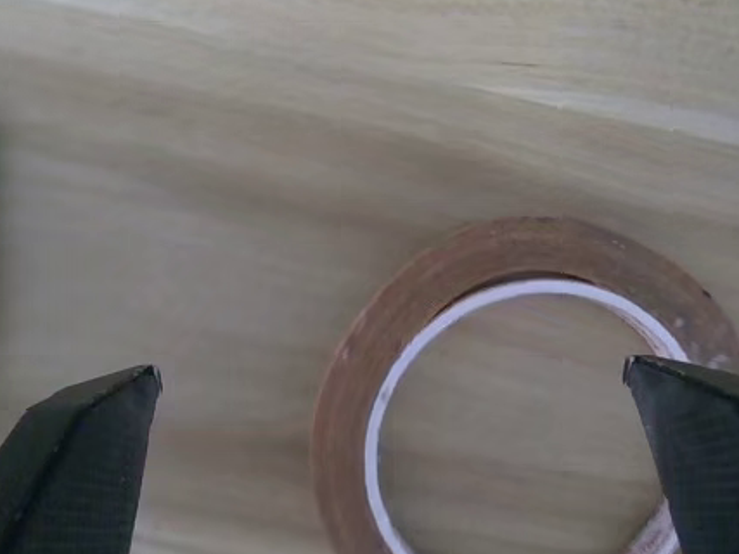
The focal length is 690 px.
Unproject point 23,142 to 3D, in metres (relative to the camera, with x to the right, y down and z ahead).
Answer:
(-0.079, -0.031, 0.154)

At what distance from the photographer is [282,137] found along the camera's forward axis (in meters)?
0.159

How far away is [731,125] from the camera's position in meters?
0.164

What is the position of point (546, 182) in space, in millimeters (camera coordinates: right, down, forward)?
(41, -22, 162)

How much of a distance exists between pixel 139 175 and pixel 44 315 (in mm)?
40

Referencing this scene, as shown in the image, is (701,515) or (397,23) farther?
(397,23)

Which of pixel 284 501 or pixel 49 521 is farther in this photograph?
pixel 284 501

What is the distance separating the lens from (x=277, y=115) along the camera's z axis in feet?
0.521

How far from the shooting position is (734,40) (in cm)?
16.4

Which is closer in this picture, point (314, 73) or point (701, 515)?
point (701, 515)

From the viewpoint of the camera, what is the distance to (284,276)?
0.520 feet

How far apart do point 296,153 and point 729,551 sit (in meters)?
0.116

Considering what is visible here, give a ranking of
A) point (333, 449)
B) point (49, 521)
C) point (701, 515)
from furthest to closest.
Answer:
point (333, 449) > point (701, 515) > point (49, 521)

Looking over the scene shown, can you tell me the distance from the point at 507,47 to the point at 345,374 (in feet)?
0.275

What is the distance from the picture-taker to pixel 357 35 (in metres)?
0.160

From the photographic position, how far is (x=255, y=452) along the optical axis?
15.8 cm

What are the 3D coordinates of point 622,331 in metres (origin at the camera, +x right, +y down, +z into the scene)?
(0.058, 0.013, 0.159)

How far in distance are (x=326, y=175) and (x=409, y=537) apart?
8.6 centimetres

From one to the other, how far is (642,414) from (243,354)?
89mm

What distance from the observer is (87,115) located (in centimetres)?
15.6

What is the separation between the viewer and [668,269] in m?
0.156

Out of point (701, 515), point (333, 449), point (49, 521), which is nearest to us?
point (49, 521)

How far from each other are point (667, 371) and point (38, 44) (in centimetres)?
14.7
